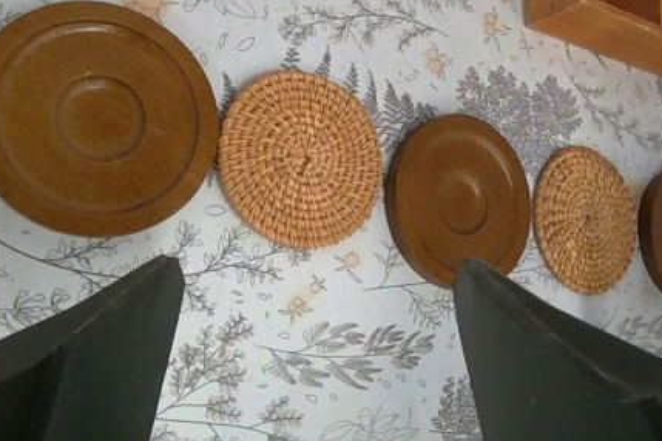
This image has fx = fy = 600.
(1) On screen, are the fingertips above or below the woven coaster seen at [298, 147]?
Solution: The fingertips appear below the woven coaster seen at [298, 147] in the photo.
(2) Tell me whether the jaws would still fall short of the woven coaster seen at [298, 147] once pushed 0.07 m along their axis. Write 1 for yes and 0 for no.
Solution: 1
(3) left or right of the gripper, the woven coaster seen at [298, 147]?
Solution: Going by the photo, left.
